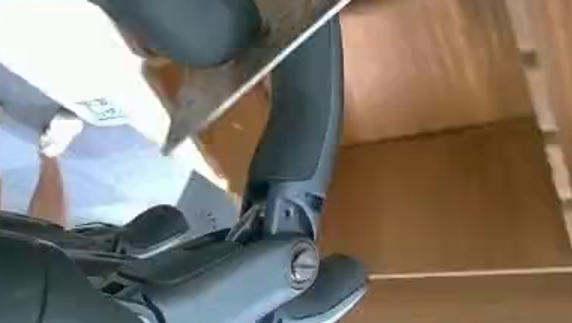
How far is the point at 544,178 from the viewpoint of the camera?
0.209m

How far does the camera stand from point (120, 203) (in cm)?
264.0

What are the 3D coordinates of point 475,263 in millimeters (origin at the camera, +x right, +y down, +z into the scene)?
(58, 31, 208)

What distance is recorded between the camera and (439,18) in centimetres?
20.0

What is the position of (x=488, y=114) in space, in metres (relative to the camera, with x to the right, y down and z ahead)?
(0.068, -0.016, 0.222)

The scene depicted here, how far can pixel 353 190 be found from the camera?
0.239m

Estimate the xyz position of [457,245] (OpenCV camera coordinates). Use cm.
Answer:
(5.4, 2.6, 21.3)

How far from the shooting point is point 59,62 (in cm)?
27.8

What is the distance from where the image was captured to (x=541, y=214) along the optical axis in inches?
8.06

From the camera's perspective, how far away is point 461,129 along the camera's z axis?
0.748 ft

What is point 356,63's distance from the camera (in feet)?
0.720

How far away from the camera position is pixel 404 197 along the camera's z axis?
0.748 feet
